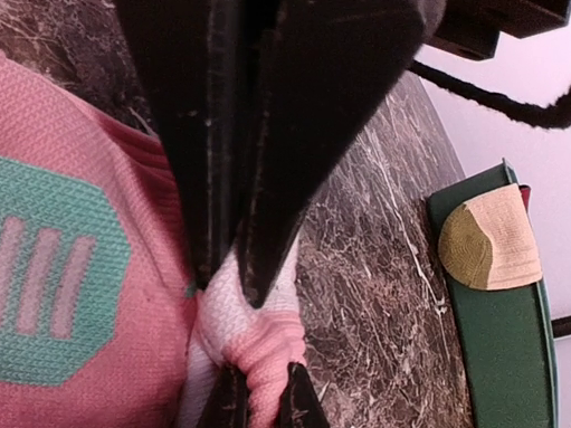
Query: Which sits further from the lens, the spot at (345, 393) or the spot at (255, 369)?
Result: Probably the spot at (345, 393).
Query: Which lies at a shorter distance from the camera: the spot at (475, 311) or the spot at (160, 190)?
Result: The spot at (160, 190) is nearer.
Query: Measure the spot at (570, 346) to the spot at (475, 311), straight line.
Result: About 0.573m, straight-line.
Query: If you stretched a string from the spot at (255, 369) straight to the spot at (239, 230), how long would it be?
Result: Roughly 0.032m in a straight line.
